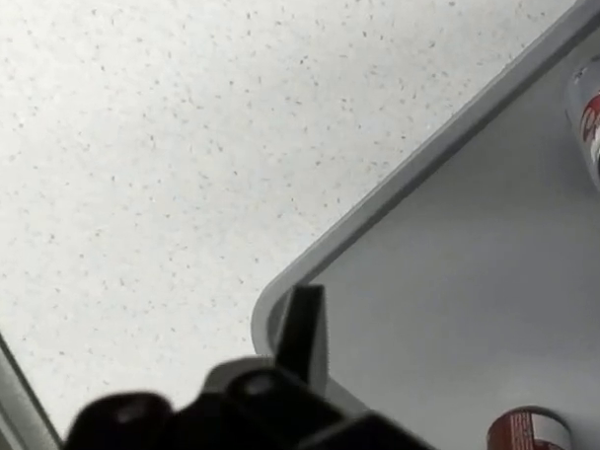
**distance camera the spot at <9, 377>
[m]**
0.557 metres from the camera.

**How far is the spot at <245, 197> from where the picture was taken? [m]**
0.447 metres or so.

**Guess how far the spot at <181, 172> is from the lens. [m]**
It's 0.450 metres away.

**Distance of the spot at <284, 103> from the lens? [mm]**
Maybe 415 millimetres.

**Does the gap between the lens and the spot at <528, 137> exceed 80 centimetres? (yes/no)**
No.

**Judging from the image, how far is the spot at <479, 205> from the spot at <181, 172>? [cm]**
The distance is about 18.0 centimetres.

